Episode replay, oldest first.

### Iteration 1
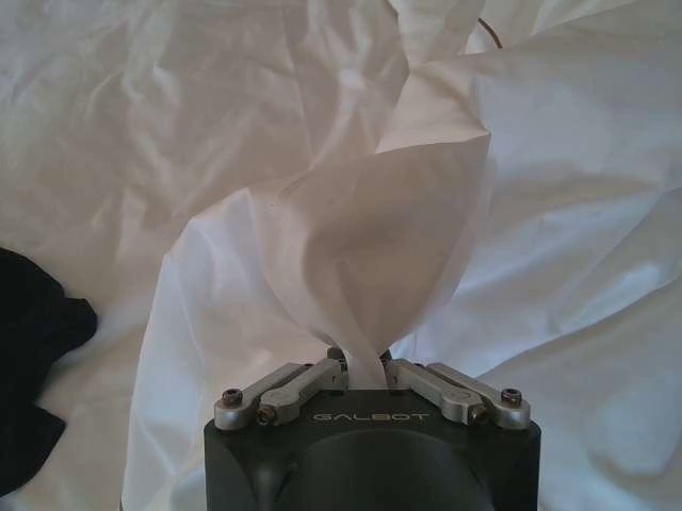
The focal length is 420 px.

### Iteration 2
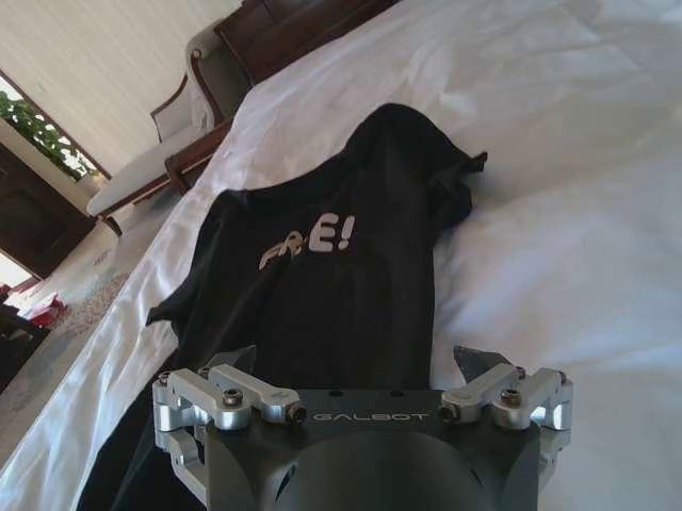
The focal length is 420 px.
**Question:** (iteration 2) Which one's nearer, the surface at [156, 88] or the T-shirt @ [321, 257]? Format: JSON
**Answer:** {"estimate": "T-shirt @ [321, 257]"}

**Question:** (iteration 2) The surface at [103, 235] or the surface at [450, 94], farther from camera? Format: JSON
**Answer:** {"estimate": "surface at [103, 235]"}

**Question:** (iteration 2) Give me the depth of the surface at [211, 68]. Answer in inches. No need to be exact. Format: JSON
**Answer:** {"estimate_in": 114}

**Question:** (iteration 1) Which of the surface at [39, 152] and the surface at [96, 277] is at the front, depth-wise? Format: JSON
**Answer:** {"estimate": "surface at [96, 277]"}

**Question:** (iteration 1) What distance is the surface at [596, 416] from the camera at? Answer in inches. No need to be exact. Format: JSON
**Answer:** {"estimate_in": 10}

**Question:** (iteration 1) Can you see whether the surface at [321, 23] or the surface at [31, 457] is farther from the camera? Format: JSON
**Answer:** {"estimate": "surface at [321, 23]"}

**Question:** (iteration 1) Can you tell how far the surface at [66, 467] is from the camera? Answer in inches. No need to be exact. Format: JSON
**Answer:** {"estimate_in": 13}

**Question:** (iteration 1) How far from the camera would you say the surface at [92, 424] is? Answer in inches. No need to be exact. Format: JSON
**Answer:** {"estimate_in": 14}

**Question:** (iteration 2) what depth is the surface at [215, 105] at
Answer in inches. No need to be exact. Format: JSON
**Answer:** {"estimate_in": 116}

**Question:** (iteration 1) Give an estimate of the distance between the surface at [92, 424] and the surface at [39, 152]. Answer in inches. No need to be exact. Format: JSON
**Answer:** {"estimate_in": 15}

